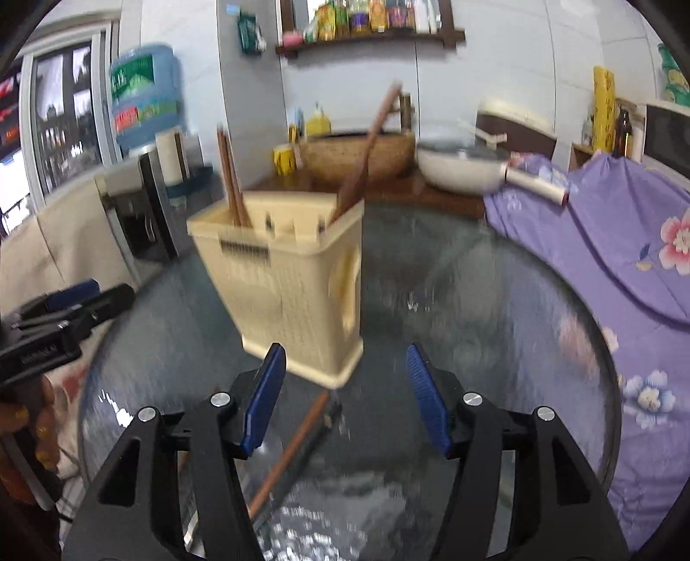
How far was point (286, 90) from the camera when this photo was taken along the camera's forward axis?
37.72 inches

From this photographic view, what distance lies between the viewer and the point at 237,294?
0.727 feet

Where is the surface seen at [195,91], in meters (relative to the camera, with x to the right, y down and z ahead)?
(-0.537, -0.672, 0.663)

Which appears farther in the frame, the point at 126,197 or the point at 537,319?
the point at 126,197

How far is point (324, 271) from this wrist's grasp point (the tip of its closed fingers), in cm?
5.1

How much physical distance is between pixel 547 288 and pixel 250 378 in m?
0.43

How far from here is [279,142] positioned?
1030mm

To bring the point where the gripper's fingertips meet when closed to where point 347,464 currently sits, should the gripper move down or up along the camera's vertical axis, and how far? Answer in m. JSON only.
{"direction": "down", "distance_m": 0.117}

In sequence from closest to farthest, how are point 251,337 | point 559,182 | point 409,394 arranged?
point 409,394 < point 251,337 < point 559,182

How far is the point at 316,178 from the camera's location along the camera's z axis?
0.80m

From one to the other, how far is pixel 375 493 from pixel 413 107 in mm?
1102

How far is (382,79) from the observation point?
2.743 ft

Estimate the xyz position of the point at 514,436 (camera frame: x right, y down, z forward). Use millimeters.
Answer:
(51, 47, 57)

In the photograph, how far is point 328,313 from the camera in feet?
0.59

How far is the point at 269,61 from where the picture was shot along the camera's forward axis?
2.653 feet

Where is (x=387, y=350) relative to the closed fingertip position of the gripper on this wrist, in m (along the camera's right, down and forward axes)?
(0.045, 0.041, 0.149)

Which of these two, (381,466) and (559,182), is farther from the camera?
(559,182)

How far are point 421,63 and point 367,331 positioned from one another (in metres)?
1.04

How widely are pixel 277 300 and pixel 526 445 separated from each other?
7.13 inches

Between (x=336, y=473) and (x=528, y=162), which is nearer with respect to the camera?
(x=336, y=473)

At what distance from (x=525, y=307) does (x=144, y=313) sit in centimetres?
59.2

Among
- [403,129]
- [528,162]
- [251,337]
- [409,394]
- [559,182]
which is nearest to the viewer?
[409,394]

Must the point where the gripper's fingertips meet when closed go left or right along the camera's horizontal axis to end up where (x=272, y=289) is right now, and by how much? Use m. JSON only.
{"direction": "left", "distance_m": 0.054}

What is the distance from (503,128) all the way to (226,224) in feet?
2.74

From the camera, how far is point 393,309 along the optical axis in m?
0.33

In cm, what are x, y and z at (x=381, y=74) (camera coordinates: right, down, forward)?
(14.8, -81.4, 82.6)

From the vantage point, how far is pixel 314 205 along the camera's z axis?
8.43 inches
